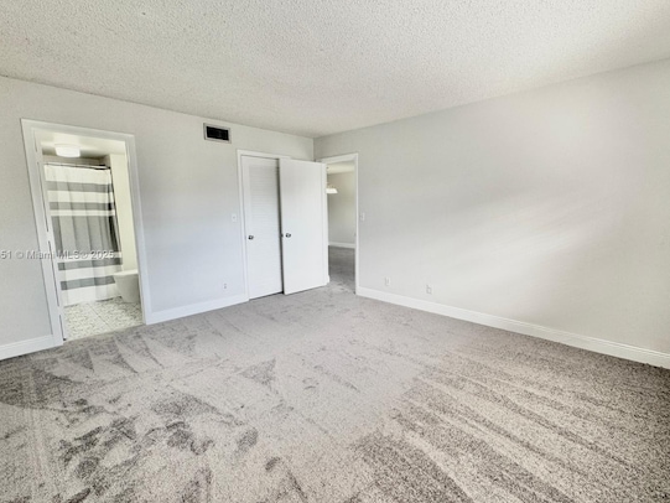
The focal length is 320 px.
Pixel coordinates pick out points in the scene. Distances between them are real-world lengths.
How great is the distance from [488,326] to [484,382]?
1.27 meters

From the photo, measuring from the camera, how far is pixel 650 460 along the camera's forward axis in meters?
1.59

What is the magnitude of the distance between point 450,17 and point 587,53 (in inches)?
49.7

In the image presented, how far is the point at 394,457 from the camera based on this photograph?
1.69 m

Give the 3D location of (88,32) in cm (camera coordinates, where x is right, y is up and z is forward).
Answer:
(-158, 141, 217)

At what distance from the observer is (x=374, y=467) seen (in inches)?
64.3

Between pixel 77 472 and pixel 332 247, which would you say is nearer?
pixel 77 472

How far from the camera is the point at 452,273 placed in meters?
3.81

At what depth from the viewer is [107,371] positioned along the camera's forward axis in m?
2.77

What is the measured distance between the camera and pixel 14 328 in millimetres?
3115

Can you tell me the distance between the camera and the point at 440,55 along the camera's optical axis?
7.76ft

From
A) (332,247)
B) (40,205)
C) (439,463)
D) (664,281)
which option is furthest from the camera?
(332,247)

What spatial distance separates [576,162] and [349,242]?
725cm

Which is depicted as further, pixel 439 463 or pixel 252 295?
pixel 252 295

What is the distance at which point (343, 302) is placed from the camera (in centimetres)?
452

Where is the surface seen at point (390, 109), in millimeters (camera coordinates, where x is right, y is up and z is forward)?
(661, 1646, 3718)

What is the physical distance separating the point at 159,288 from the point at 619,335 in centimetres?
478

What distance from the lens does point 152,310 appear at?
153 inches

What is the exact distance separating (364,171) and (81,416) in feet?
12.9

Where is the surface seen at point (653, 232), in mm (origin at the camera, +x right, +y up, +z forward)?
(2601, 156, 2477)

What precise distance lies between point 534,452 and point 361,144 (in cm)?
405

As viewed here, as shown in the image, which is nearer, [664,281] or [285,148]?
[664,281]

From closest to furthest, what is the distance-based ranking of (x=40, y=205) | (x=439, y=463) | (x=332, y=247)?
1. (x=439, y=463)
2. (x=40, y=205)
3. (x=332, y=247)
